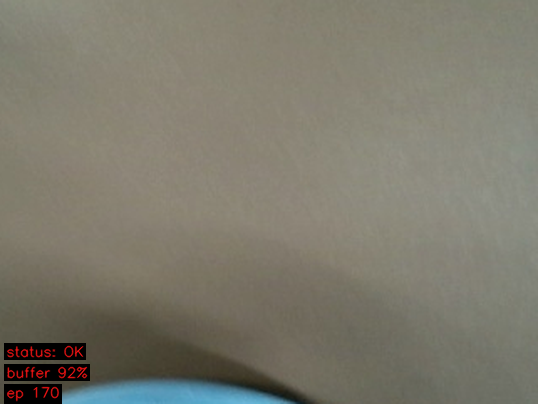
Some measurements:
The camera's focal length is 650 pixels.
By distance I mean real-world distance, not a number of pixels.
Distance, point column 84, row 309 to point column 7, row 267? 2.7 centimeters.
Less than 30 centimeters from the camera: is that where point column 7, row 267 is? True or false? True.
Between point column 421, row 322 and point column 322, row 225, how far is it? 4.4 centimeters.
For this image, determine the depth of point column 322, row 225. 20.0 centimeters.
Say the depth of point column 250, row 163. 19.6 centimeters.
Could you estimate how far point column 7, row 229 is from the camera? 19.0 centimeters.
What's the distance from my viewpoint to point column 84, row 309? 19.6 centimeters.
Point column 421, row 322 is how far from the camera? 20.7 centimeters.
